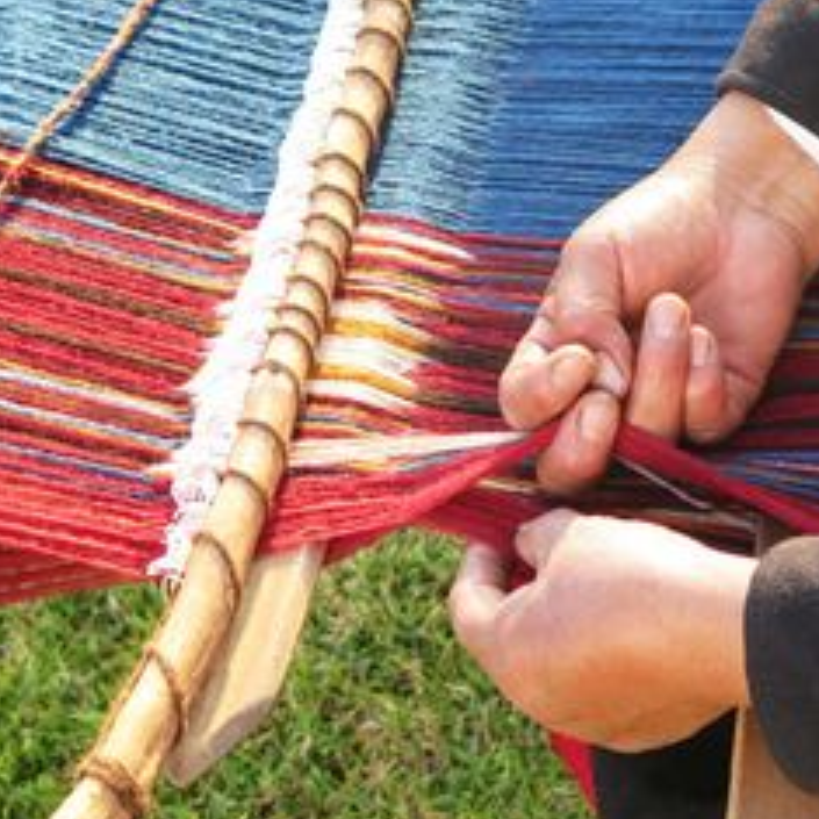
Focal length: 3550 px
The z-distance from the camera to the wooden stick located at (249, 660) is 1.27 metres.
